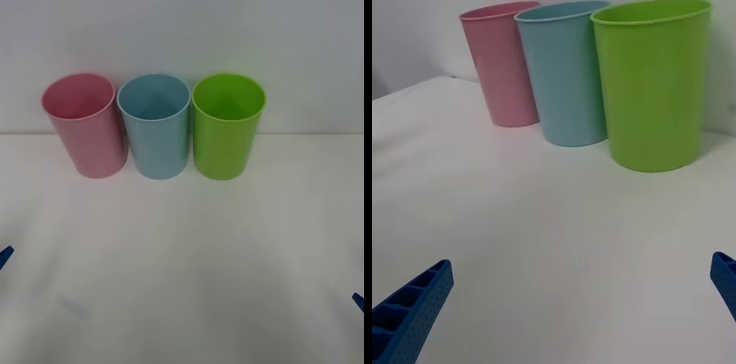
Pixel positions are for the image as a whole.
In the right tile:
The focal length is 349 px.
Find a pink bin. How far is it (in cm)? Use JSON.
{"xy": [501, 64], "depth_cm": 65.8}
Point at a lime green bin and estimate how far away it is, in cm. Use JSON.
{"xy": [651, 85], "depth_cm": 45.9}
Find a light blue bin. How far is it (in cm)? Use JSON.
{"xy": [565, 73], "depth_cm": 55.4}
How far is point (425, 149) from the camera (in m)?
0.699
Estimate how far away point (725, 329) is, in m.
0.312
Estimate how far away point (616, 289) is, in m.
0.363
